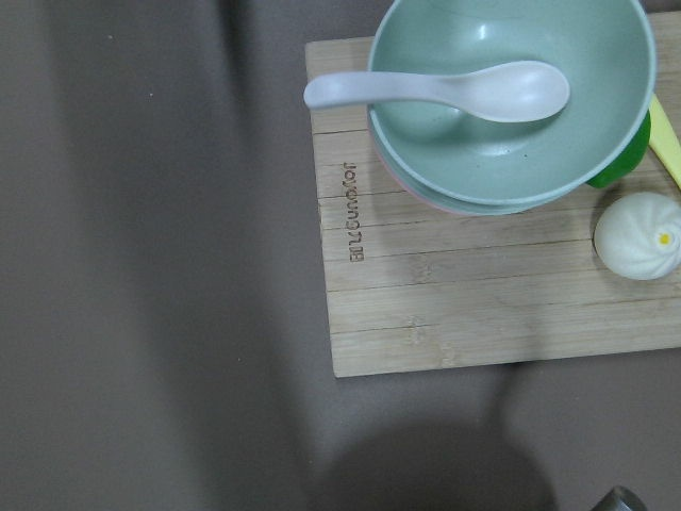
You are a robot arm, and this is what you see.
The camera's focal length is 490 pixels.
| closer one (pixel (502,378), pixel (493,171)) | pixel (493,171) |
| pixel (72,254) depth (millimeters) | 366 |
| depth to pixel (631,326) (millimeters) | 359 |
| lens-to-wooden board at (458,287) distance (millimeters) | 356 |
